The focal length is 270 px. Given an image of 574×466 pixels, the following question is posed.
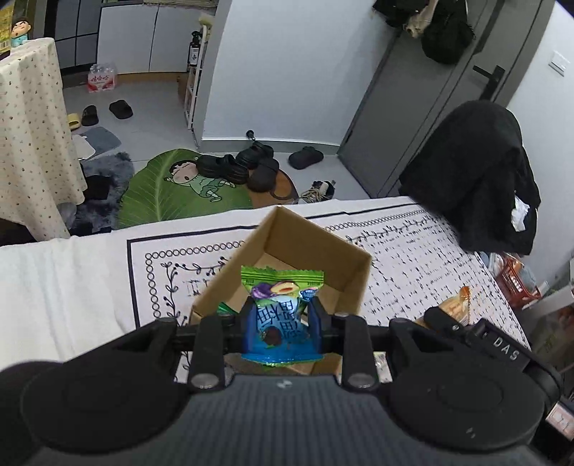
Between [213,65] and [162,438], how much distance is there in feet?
4.146

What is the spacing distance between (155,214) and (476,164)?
1035mm

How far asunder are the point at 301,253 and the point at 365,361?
318 millimetres

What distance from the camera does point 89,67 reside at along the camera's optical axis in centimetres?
159.7

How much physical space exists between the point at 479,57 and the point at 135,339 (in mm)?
1368

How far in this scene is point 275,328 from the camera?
127mm

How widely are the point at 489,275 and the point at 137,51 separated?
2.484m

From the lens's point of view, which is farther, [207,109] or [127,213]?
[207,109]

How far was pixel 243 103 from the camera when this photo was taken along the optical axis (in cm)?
115.8

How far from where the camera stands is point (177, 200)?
3.305ft

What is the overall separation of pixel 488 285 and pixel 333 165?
1.224 meters

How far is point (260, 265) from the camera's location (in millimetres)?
393

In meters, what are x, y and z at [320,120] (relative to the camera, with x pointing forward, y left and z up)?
(1.416, -0.213, 0.675)

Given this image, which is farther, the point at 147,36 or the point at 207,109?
the point at 147,36

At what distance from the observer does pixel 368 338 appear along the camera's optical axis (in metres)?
0.082

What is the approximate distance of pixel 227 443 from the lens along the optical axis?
0.040 meters

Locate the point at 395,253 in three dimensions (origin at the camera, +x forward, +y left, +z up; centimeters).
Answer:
(49.3, -22.0, -3.0)

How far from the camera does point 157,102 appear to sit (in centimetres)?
149.2

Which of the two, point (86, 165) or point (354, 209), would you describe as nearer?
point (354, 209)

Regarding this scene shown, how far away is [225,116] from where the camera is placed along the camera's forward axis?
46.44 inches

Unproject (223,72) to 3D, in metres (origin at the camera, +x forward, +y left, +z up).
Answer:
(0.992, 0.264, 0.735)

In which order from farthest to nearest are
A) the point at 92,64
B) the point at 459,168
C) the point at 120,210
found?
the point at 92,64, the point at 120,210, the point at 459,168

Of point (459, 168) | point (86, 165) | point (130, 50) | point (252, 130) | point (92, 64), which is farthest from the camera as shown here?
point (92, 64)
